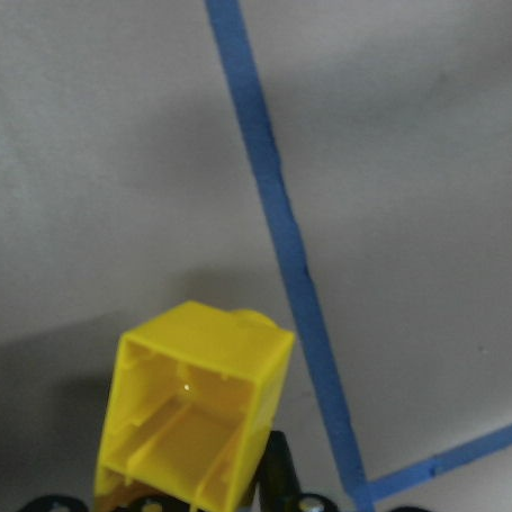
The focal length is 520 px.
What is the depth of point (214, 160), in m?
0.166
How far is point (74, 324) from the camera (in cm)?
16.9
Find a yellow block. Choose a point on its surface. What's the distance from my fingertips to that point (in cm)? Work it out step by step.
Where the fingertips would meet: pixel (245, 459), depth: about 16.0 cm
Yellow block: pixel (198, 377), depth: about 13.3 cm
Forward = object depth - fingertip depth = 13.3 - 16.0 = -2.7 cm
Right of the fingertips: about -1.4 cm
Down from the fingertips: about -3.1 cm
Straight-line distance = sqrt(forward^2 + right^2 + down^2) = sqrt((-2.7)^2 + (-1.4)^2 + (-3.1)^2) = 4.3 cm
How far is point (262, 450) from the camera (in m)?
0.139
